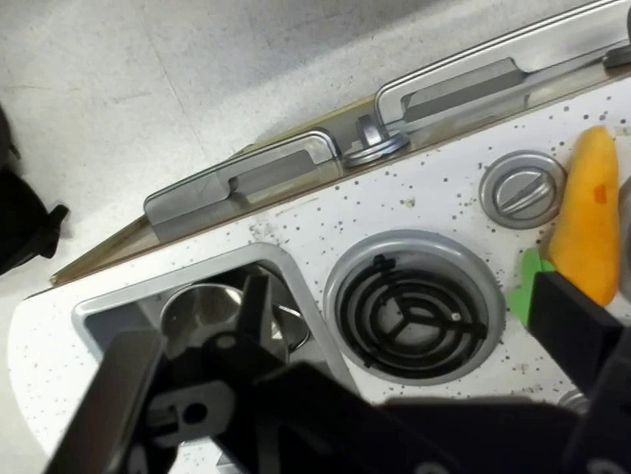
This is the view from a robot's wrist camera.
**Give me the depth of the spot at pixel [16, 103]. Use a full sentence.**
In this image, the depth of the spot at pixel [16, 103] is roughly 107.4 cm.

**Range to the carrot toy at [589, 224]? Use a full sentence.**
The carrot toy at [589, 224] has a depth from the camera of 28.4 cm.

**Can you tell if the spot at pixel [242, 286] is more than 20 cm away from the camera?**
Yes.

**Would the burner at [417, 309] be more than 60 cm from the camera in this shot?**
No.

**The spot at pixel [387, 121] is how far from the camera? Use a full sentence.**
The spot at pixel [387, 121] sits 45.5 cm from the camera.

